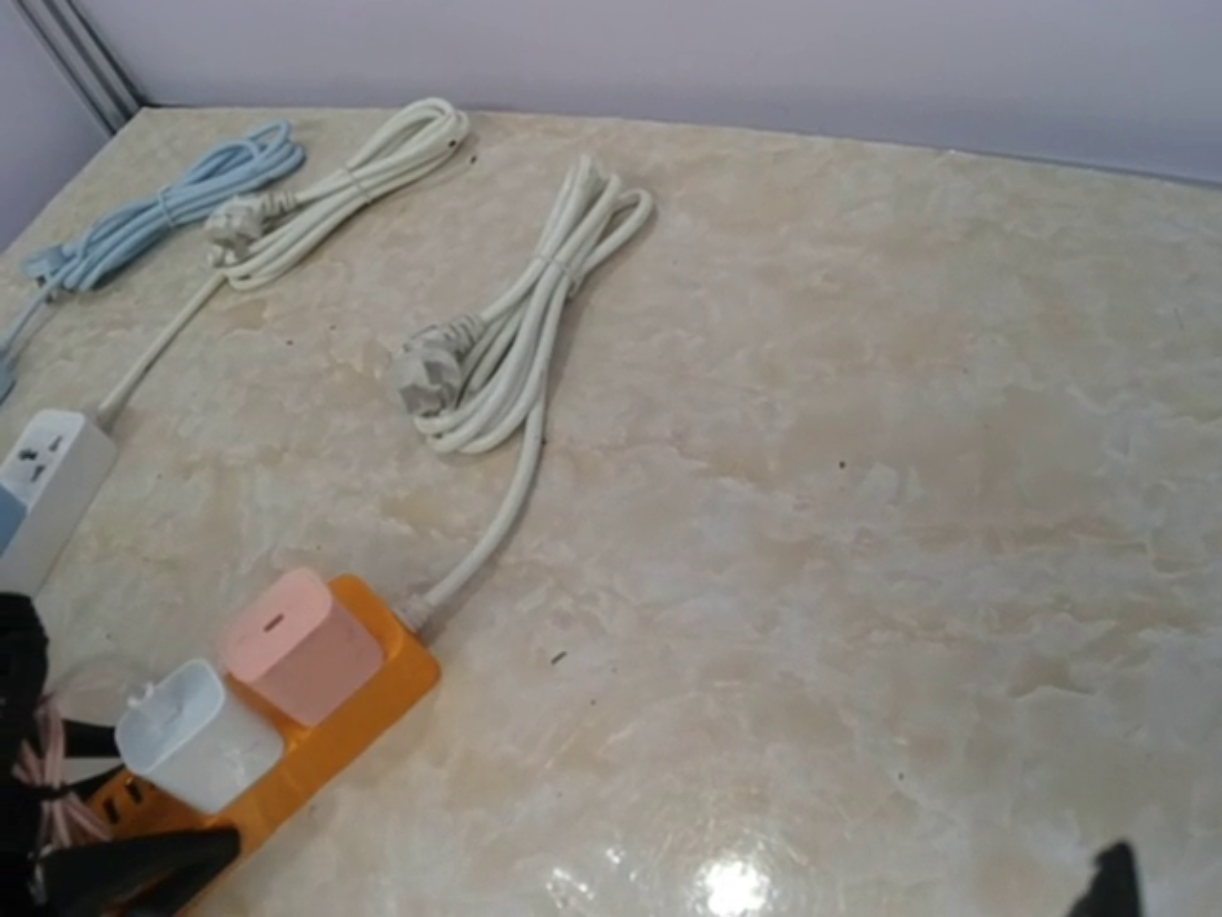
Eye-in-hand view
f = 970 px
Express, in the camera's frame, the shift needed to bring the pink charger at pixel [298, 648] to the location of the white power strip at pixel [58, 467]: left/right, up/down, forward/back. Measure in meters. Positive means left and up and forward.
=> (0.185, 0.059, 0.160)
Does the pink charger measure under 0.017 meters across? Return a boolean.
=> False
